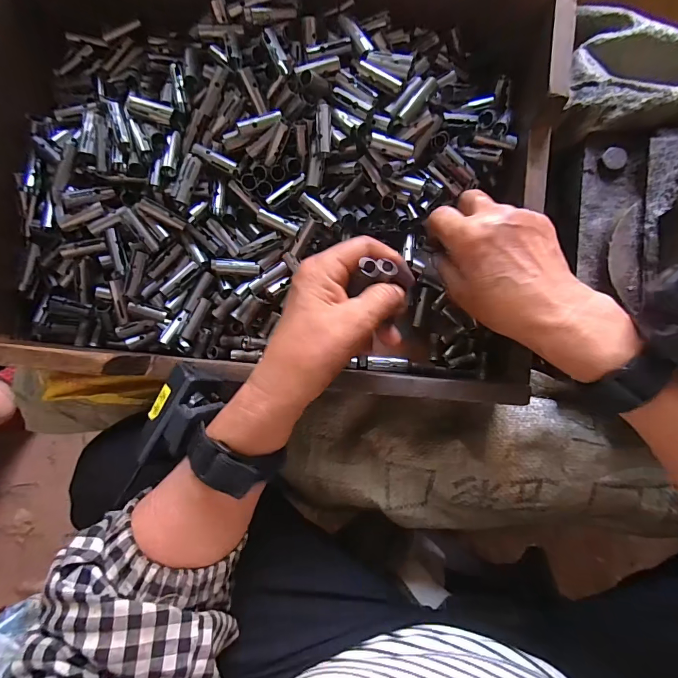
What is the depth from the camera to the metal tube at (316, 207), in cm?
31.7
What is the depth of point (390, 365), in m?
0.34
